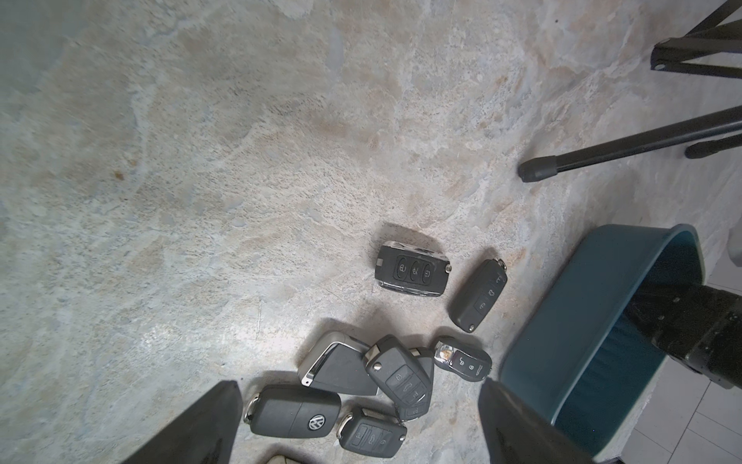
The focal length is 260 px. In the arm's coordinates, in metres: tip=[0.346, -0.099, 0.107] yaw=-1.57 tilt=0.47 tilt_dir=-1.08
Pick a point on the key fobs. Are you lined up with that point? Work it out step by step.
Key fobs: pixel (410, 272)
Where the gripper would land: (304, 288)
Gap right in the image ≈ 0.072 m
Gap up in the image ≈ 0.007 m
Image right, in the arm's axes = (cos(yaw), sin(yaw)) = (cos(-1.57), sin(-1.57)) = (0.001, -1.000)
Image up, in the arm's axes = (-sin(yaw), cos(yaw)) = (1.000, 0.001)
Move = gap right × image right + gap up × image up = 0.072 × (0.001, -1.000) + 0.007 × (1.000, 0.001) = (0.007, -0.072) m
New position = tip + move = (0.346, -0.099) + (0.007, -0.072) = (0.353, -0.171) m
Length of the move = √(0.007² + (-0.072)²) = 0.072 m
Lined up (within 0.02 m)? 0.072 ≥ 0.02, so no
